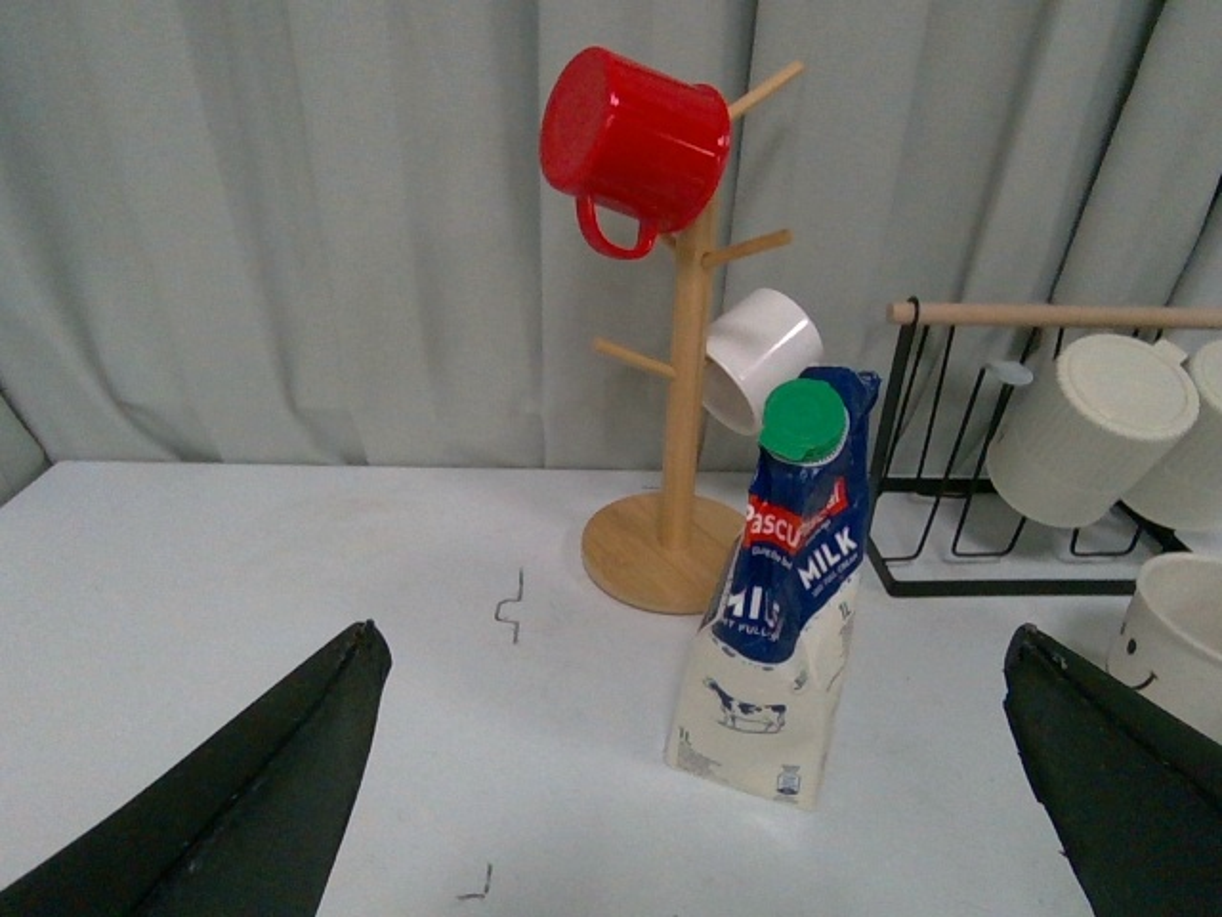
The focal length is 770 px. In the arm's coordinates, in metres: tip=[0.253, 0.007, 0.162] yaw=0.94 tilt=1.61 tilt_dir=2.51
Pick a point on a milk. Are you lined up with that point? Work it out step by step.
Milk: pixel (779, 583)
Going straight down, the gripper lands: below the picture
Offset right in the picture ≈ 0.062 m
Offset up in the picture ≈ 0.163 m
Picture right, in the arm's axes = (cos(yaw), sin(yaw)) = (cos(0.94), sin(0.94)) = (0.590, 0.808)
Picture up, in the arm's axes = (-sin(yaw), cos(yaw)) = (-0.808, 0.590)
Move = offset right * picture right + offset up * picture up = 0.062 * (0.590, 0.808) + 0.163 * (-0.808, 0.590) = (-0.095, 0.146) m
Target = tip + move = (0.253, 0.007) + (-0.095, 0.146) = (0.158, 0.153) m
Distance to move = sqrt((-0.095)^2 + 0.146^2) = 0.174 m
Lined up (within 0.02 m)? 0.174 >= 0.02, so no
